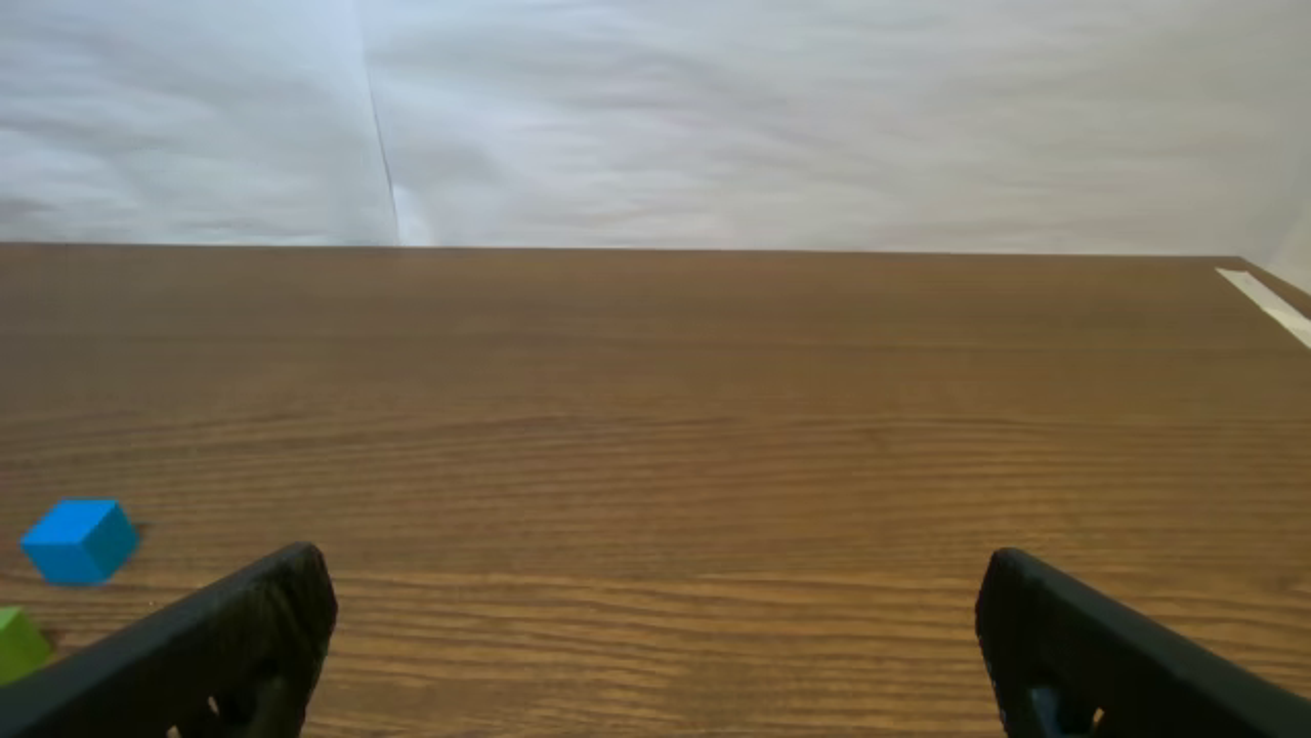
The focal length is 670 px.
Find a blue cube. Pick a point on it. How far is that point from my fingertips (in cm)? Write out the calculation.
Where the fingertips would meet: pixel (654, 582), depth ≈ 9.9 cm
Blue cube: pixel (80, 538), depth ≈ 29.4 cm
Ahead = object depth - fingertip depth = 29.4 - 9.9 = 19.5 cm
Right of the fingertips ≈ -25.3 cm
Down from the fingertips ≈ 4.1 cm
Straight-line distance = √(ahead² + right² + down²) = √(19.5² + (-25.3)² + 4.1²) = 32.2 cm
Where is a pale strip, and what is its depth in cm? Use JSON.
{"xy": [1269, 304], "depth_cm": 56.2}
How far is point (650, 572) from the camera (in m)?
0.316
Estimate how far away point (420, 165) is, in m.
0.595
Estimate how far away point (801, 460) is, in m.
0.386
